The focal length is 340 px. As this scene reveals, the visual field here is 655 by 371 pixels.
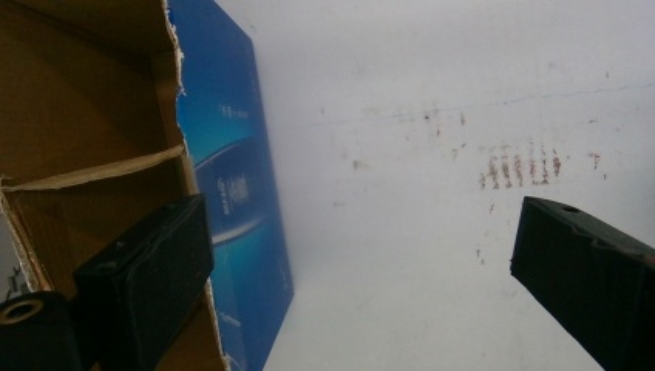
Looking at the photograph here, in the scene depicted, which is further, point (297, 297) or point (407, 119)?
point (297, 297)

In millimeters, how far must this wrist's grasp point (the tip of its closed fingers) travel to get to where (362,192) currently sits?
205

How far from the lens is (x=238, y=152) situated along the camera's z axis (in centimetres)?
22.6

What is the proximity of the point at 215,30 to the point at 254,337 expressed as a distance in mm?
195

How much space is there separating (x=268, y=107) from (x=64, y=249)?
0.618ft

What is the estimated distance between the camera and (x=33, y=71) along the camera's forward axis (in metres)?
0.188

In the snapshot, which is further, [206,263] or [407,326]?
[407,326]

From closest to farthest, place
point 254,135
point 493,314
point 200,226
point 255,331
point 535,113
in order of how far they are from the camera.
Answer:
point 200,226 < point 255,331 < point 254,135 < point 535,113 < point 493,314

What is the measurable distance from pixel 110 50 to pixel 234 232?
17.8 cm

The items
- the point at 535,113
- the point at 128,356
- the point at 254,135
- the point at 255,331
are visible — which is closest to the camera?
the point at 128,356

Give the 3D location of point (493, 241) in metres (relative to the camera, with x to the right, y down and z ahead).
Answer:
(0.157, 0.053, 0.316)

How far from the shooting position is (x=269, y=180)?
299mm

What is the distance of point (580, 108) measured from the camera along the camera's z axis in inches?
11.45

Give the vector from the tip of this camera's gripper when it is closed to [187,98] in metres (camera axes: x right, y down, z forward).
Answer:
(-0.076, -0.049, 0.045)

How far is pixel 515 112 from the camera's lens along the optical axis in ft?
0.968

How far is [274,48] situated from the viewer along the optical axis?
0.988 ft

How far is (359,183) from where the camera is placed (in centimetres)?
31.6

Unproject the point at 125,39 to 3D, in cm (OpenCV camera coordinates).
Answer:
(-15.5, -11.2, 25.5)

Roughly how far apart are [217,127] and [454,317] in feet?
0.944

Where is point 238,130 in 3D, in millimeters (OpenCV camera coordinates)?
(-62, -38, 231)

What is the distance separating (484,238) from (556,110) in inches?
5.13

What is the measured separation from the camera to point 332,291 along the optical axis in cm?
33.7

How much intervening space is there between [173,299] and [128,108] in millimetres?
245

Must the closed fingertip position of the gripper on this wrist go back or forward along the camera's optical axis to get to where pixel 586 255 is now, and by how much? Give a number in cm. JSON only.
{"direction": "back", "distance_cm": 4.4}

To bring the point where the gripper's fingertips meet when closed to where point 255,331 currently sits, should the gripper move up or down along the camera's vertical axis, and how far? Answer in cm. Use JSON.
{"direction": "down", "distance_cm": 8.7}

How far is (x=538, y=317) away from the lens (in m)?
0.325

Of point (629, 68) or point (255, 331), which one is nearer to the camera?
point (255, 331)
